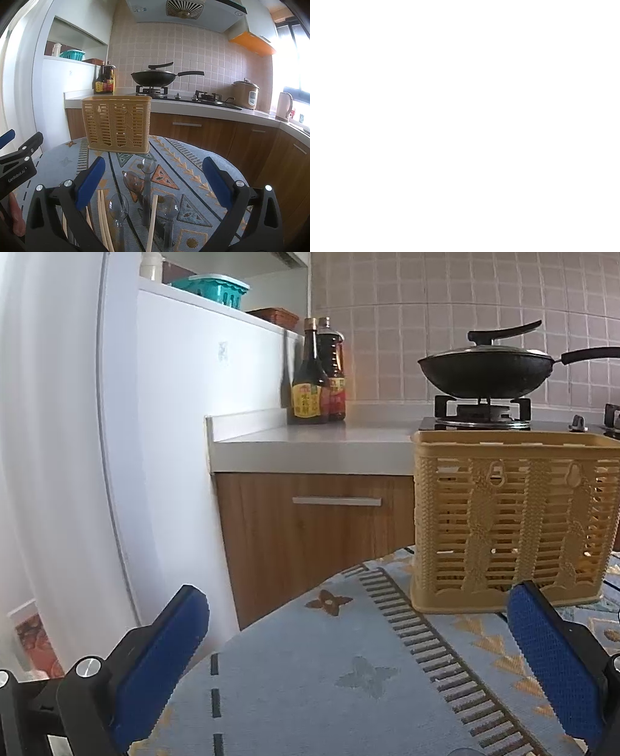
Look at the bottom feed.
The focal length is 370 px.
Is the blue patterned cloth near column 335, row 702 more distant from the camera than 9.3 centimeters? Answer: yep
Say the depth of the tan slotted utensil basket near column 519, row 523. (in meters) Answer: Roughly 0.259 meters.
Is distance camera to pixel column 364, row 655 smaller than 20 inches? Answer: yep
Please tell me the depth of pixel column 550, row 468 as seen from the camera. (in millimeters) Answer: 237 millimeters or so.
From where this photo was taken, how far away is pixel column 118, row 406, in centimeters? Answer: Roughly 41.3 centimeters from the viewpoint.
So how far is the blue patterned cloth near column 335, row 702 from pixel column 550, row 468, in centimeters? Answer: Best guess: 22.8 centimeters.
